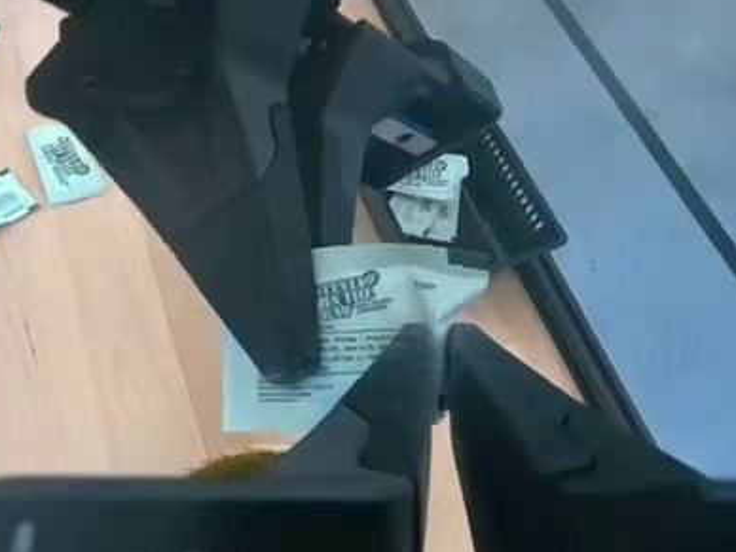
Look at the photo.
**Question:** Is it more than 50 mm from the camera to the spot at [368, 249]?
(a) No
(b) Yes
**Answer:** b

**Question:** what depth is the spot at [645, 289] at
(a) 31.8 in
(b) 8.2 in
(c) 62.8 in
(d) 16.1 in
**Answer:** c

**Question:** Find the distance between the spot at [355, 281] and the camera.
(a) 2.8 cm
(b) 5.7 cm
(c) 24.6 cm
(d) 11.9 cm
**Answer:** d

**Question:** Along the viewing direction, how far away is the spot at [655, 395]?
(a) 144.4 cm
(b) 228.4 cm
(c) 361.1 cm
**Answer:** a

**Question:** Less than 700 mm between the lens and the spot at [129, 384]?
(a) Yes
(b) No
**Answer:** a

